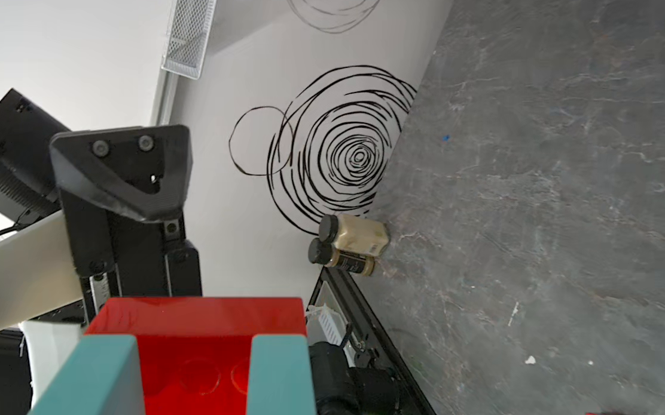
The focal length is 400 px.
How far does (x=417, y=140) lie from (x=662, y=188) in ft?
1.091

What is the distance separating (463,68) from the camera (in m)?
0.589

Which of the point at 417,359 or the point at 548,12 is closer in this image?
the point at 548,12

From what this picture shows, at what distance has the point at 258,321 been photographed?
11.8 centimetres

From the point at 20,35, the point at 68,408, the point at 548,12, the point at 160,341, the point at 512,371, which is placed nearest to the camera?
the point at 68,408

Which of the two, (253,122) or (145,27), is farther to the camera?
(253,122)

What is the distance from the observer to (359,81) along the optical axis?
2.342 feet

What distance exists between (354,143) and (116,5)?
17.35 inches

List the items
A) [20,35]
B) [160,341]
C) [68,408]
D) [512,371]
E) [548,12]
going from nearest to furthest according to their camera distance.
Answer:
1. [68,408]
2. [160,341]
3. [512,371]
4. [548,12]
5. [20,35]

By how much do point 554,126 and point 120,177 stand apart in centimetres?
42.9

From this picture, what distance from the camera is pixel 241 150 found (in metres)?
0.697

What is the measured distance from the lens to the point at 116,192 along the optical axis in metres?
0.153

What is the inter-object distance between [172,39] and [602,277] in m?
0.549

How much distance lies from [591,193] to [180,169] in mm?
379

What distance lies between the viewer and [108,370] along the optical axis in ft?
0.305

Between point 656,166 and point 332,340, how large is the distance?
543 mm

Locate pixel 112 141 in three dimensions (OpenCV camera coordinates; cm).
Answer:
(-10.7, -3.0, 18.1)

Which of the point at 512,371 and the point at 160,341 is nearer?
the point at 160,341

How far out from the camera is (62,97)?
56.2cm

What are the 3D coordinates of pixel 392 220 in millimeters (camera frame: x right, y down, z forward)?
(91, 19, 669)

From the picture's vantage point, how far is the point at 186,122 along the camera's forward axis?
0.646 metres

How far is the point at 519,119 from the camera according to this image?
1.605ft

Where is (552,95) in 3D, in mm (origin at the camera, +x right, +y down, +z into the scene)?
(227, -111, 459)
